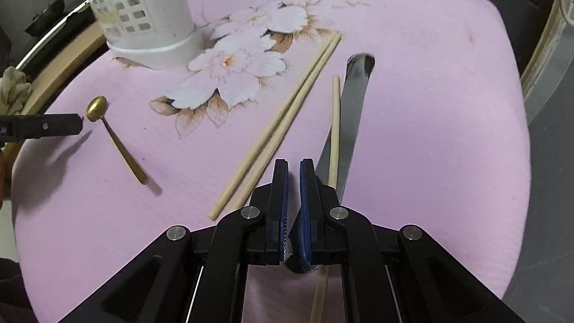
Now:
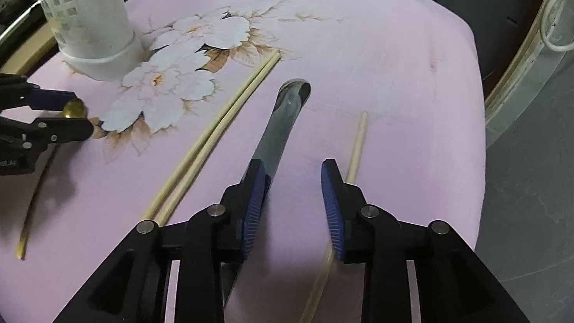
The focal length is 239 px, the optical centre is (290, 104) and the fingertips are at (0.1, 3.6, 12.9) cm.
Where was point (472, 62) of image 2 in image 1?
[502, 35]
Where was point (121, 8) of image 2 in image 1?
out of view
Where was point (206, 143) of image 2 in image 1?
[288, 113]
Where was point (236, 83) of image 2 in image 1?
[305, 60]
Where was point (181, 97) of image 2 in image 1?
[255, 74]
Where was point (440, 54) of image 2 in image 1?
[474, 30]
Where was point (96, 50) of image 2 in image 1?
[157, 40]
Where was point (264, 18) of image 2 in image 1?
[318, 6]
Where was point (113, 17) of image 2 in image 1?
[175, 7]
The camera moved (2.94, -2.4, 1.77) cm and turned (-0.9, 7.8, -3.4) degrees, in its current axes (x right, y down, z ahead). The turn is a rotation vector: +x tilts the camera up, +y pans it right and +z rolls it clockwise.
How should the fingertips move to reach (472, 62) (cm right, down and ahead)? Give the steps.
In image 1: (502, 35)
Lens distortion: too large to triangulate
Depth by eye ≈ 20.9 cm
Right of the camera ≈ 20.6 cm
Down from the camera ≈ -4.7 cm
Offset = (right, down, depth) - fingertips = (20.6, -4.7, 20.9) - (0.1, 3.6, 12.9) = (20.5, -8.3, 8.0) cm
Is that point where the fingertips would close? no
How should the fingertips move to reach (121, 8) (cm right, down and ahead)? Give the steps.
In image 1: out of view, so can't triangulate
Depth by eye ≈ 16.2 cm
Right of the camera ≈ -15.1 cm
Down from the camera ≈ -8.6 cm
Offset = (right, down, depth) - fingertips = (-15.1, -8.6, 16.2) - (0.1, 3.6, 12.9) = (-15.2, -12.2, 3.3) cm
Is that point where the fingertips would close? no
